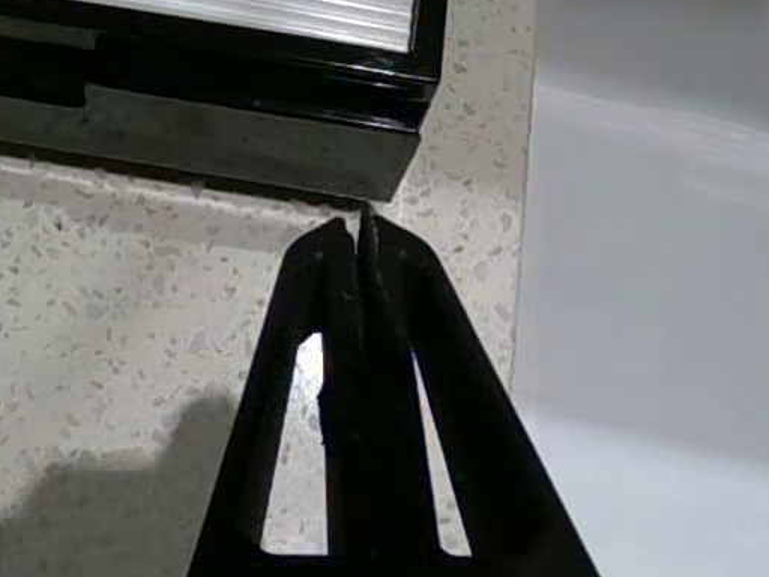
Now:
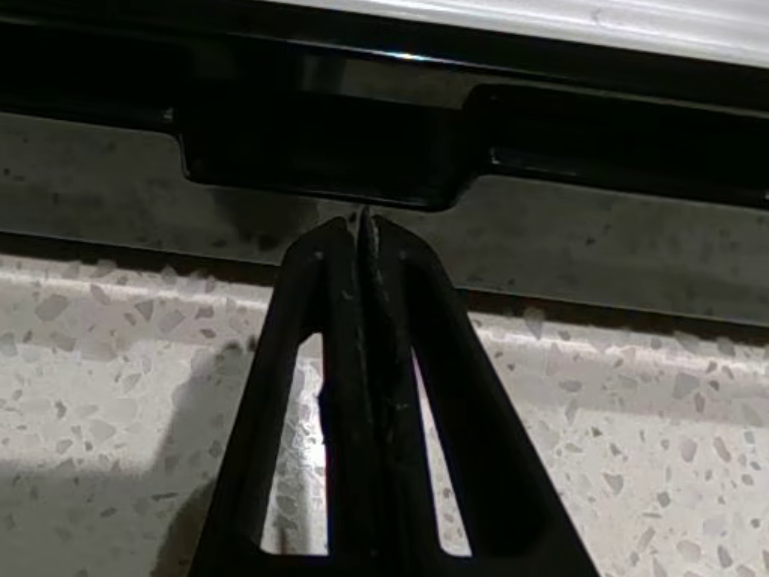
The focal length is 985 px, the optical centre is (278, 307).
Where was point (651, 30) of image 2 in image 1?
[191, 3]
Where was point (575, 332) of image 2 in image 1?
[224, 197]
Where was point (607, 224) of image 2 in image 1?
[185, 119]
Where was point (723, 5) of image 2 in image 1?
out of view
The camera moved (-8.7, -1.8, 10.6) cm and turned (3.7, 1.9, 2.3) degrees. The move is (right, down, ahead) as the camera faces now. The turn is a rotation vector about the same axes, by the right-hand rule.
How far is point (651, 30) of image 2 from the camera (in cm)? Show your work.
Match in image 1: (191, 3)
Lens distortion: small
Corrected for the turn = (191, 3) rotated by (-3.7, -1.9, -2.3) degrees = (149, 75)
Shift in x = 149 - 651 = -502 px
Pixels from centre = 149 - 278 = -129 px
Depth = (focal length * move right - pixels from centre * move ahead) / shift = (985 * (-8.7) - (-129) * 10.6) / (-502) = (-8569.5 - (-1367.4)) / (-502) = -7202.1 / (-502) = 14.3 cm
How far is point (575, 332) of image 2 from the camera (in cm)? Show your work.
Match in image 1: (224, 197)
Lens distortion: small
Corrected for the turn = (224, 197) rotated by (-3.7, -1.9, -2.3) degrees = (188, 264)
Shift in x = 188 - 575 = -387 px
Pixels from centre = 188 - 278 = -90 px
Depth = (focal length * move right - pixels from centre * move ahead) / shift = (985 * (-8.7) - (-90) * 10.6) / (-387) = (-8569.5 - (-954)) / (-387) = -7615.5 / (-387) = 19.7 cm
